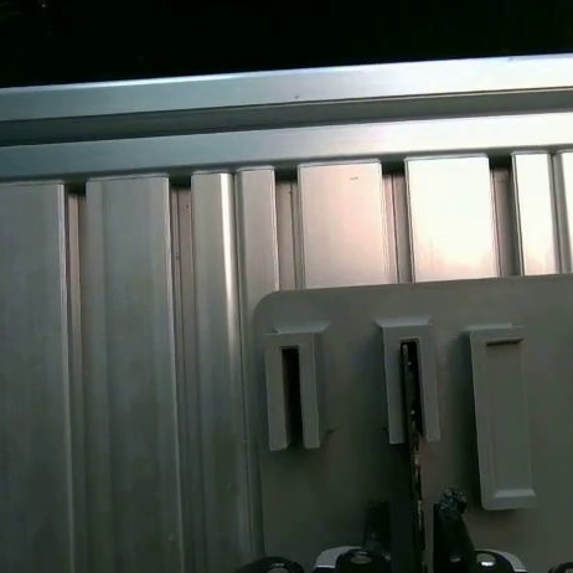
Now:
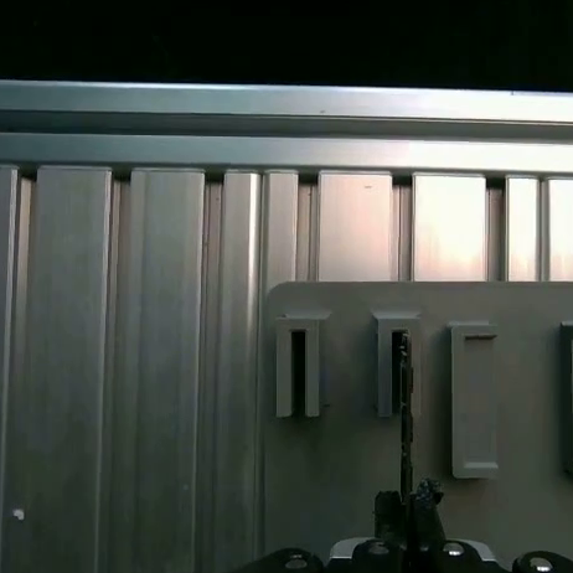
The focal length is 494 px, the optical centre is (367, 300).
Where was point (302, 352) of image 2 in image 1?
[295, 372]
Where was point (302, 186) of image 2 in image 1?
[280, 184]
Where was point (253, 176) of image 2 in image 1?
[224, 177]
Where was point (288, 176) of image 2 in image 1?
[263, 173]
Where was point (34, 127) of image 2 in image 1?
out of view
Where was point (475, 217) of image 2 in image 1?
[480, 203]
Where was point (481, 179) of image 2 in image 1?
[484, 159]
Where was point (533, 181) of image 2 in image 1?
[544, 157]
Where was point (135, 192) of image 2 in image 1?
[92, 206]
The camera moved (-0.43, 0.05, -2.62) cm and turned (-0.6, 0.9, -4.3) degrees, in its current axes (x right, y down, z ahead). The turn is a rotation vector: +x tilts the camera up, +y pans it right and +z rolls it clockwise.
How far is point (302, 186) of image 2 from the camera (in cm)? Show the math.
Match in image 1: (280, 184)
Lens distortion: small
Without the rotation = (280, 184) rotated by (0.6, -0.9, 4.3) degrees = (281, 172)
Parallax in x = 281 - 302 = -21 px
Pixels from centre = 281 - 367 = -86 px
Depth = (focal length × move right - pixels from centre × move ahead) / parallax = (494 × (-0.43) - (-86) × (-2.62)) / (-21) = (-212.42 - 225.32) / (-21) = -437.74 / (-21) = 20.8 cm
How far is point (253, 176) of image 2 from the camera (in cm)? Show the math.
Match in image 1: (224, 177)
Lens distortion: small
Without the rotation = (224, 177) rotated by (0.6, -0.9, 4.3) degrees = (225, 160)
Parallax in x = 225 - 253 = -28 px
Pixels from centre = 225 - 367 = -142 px
Depth = (focal length × move right - pixels from centre × move ahead) / parallax = (494 × (-0.43) - (-142) × (-2.62)) / (-28) = (-212.42 - 372.04) / (-28) = -584.46 / (-28) = 20.9 cm
